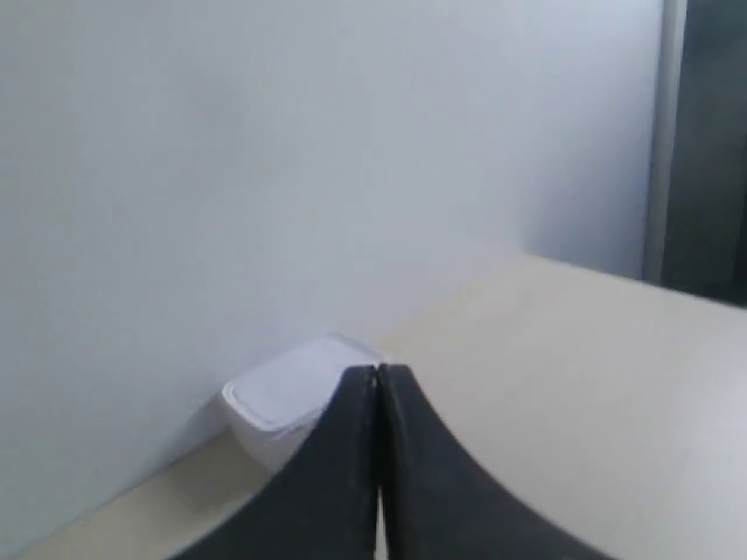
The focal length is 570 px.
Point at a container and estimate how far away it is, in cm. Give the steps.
Pixel: (292, 392)
Edge pixels: (239, 441), (337, 335)
Size in the image = √((337 - 239)² + (441 - 335)²) = 144 px
Real size ≈ 18.5 cm
Distance = focal length × real size / size in the image = 570 × 18.5 / 144 = 73.2 cm
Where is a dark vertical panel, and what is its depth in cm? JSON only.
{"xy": [705, 140], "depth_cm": 168.4}
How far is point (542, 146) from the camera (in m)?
1.051
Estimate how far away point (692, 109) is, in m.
1.570
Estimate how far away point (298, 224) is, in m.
0.708
